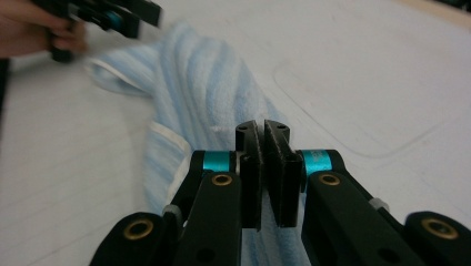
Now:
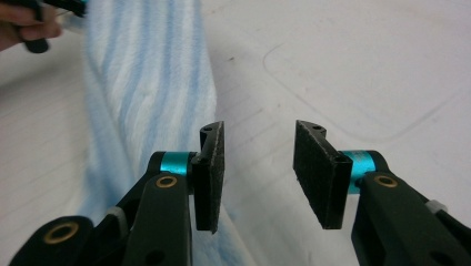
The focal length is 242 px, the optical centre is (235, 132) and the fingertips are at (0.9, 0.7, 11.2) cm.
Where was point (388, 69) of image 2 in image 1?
[386, 92]
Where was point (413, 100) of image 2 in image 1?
[407, 123]
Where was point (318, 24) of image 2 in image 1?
[324, 44]
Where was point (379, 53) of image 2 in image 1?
[379, 76]
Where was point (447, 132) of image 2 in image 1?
[434, 154]
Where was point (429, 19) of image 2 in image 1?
[426, 48]
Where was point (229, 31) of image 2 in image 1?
[242, 42]
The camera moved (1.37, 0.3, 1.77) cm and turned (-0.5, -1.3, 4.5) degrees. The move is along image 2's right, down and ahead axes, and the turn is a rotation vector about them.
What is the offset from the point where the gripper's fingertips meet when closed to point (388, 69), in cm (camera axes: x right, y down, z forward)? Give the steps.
In image 1: (386, 92)
Lens distortion: small
Without the rotation = (386, 92) rotated by (0.5, 1.3, -4.5) degrees = (390, 77)
Shift in y = 77 - 69 = 8 px, too small to triangulate
Estimated depth: about 20.4 cm
Right of the camera = (x - centre x) * depth / focal length = (388 - 235) * 20.4 / 242 = 12.9 cm
Down from the camera = (y - centre y) * depth / focal length = (69 - 132) * 20.4 / 242 = -5.3 cm
From the fingertips = (right, down, depth) - fingertips = (12.9, -5.3, 20.4) - (0.9, 0.7, 11.2) = (12.0, -6.0, 9.2) cm
Would closing now pinch that exact spot? no
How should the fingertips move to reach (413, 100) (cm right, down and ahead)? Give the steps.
In image 1: (407, 123)
Lens distortion: small
Without the rotation = (407, 123) rotated by (0.5, 1.3, -4.5) degrees = (414, 107)
Shift in y = 107 - 100 = 7 px, too small to triangulate
Estimated depth: about 18.1 cm
Right of the camera: about 13.5 cm
Down from the camera: about -2.5 cm
From the fingertips = (right, down, depth) - fingertips = (13.5, -2.5, 18.1) - (0.9, 0.7, 11.2) = (12.6, -3.2, 6.9) cm
Would closing now pinch that exact spot? no
